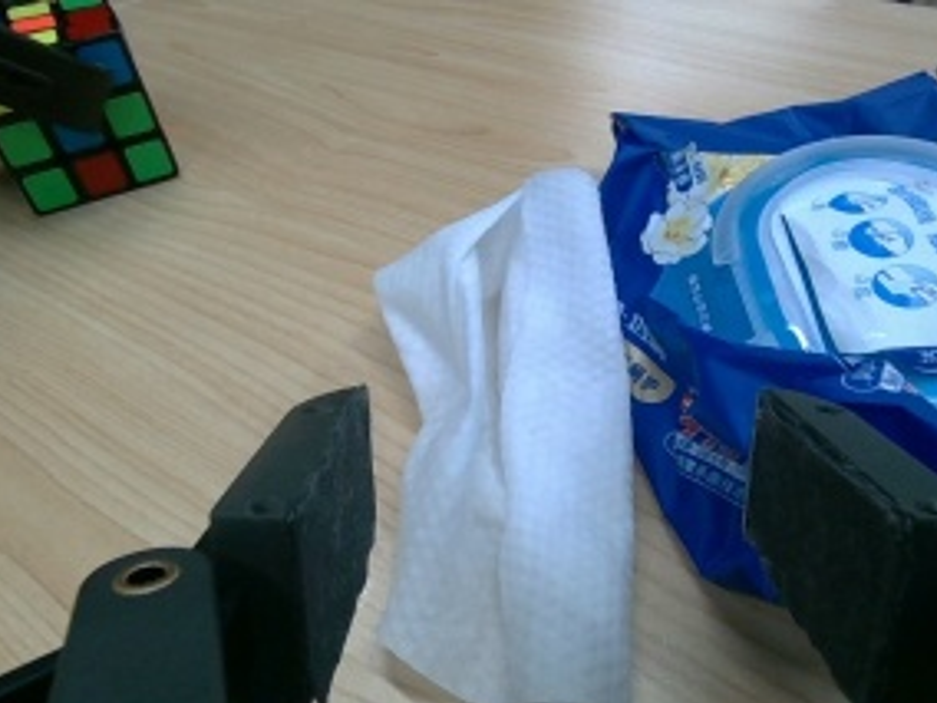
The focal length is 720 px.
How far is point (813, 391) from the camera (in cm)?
13.1
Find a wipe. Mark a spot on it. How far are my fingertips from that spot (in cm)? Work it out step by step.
Where the fingertips would meet: at (559, 437), depth: about 11.2 cm
Wipe: at (516, 460), depth: about 16.2 cm
Ahead = object depth - fingertip depth = 16.2 - 11.2 = 5.0 cm
Right of the fingertips: about -0.6 cm
Down from the fingertips: about 0.8 cm
Distance = sqrt(ahead^2 + right^2 + down^2) = sqrt(5.0^2 + (-0.6)^2 + 0.8^2) = 5.1 cm
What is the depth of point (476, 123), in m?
0.314
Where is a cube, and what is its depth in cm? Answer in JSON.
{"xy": [94, 173], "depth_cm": 27.4}
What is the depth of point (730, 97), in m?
0.324
